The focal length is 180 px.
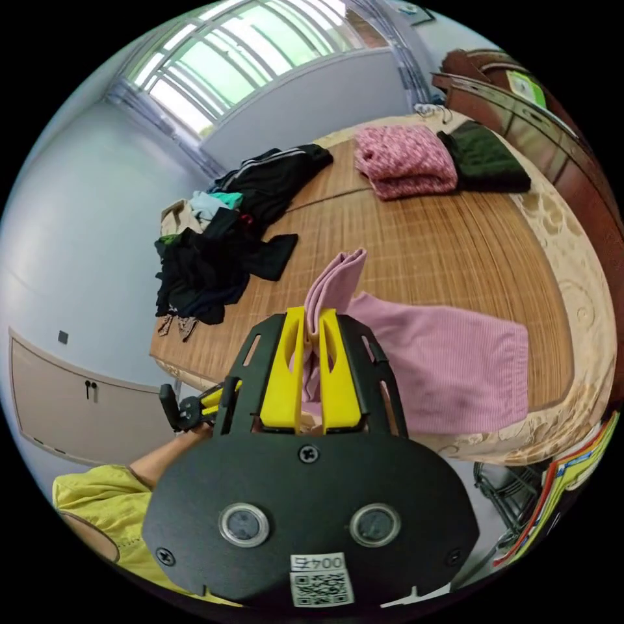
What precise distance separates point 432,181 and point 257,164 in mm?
659

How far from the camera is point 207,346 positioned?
603 mm

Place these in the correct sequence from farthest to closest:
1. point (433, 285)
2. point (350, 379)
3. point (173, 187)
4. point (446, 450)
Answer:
point (173, 187), point (433, 285), point (446, 450), point (350, 379)

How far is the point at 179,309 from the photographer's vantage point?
28.01 inches

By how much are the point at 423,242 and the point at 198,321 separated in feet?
2.802

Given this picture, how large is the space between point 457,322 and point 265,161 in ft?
2.811

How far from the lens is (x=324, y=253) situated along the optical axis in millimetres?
488

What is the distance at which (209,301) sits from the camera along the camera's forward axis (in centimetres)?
62.3

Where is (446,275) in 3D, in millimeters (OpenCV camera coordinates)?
(278, -84, 315)

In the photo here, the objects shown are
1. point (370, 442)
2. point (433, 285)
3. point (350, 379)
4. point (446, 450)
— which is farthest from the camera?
point (433, 285)

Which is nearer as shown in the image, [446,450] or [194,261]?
[446,450]

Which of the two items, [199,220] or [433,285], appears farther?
[199,220]

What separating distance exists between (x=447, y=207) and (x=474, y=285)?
0.803ft

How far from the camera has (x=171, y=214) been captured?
0.602 m

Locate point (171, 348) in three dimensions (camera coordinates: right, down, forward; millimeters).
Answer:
(-745, 170, 762)

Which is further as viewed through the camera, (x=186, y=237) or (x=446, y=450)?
(x=186, y=237)

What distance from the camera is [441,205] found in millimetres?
364

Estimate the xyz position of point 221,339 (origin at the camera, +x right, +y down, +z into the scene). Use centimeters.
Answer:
(-31.9, 8.3, 57.3)

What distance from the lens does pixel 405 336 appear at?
30.3cm

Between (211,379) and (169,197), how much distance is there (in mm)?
2119

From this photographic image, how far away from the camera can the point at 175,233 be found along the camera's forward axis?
1.942 feet

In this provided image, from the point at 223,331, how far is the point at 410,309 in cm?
56.5

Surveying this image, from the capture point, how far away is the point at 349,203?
1.685 ft
